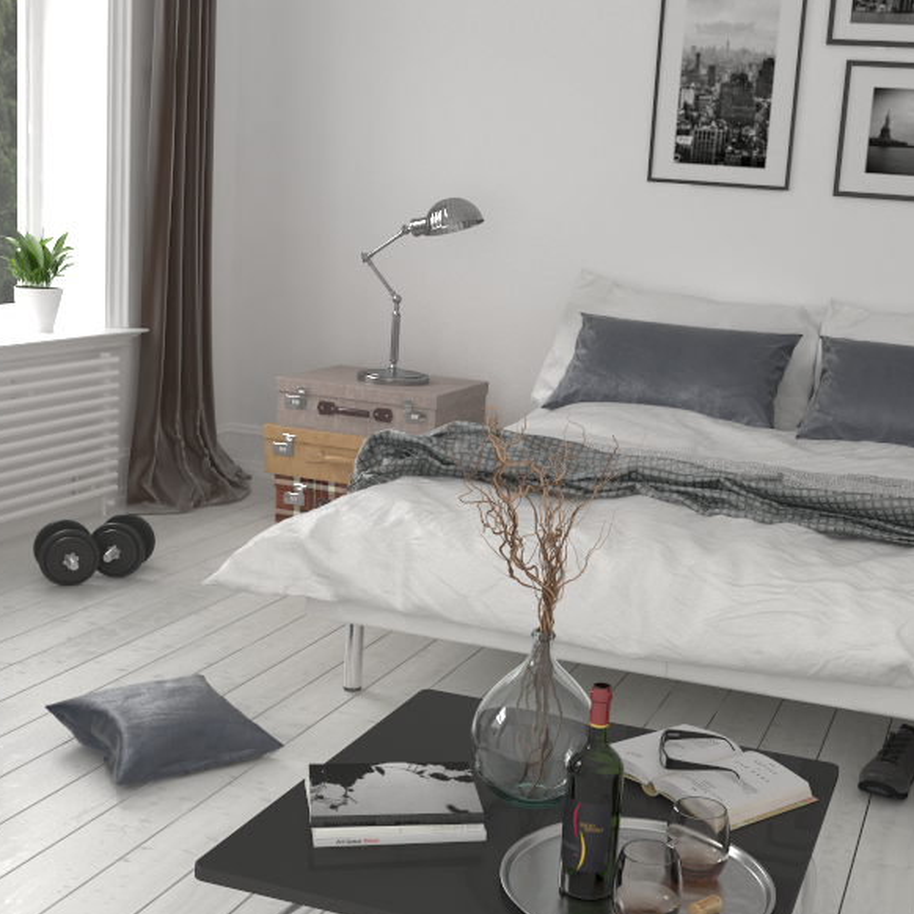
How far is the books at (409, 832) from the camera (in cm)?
216.3
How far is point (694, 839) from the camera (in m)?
1.984
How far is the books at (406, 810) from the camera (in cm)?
216.0
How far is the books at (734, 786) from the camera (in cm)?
238.2
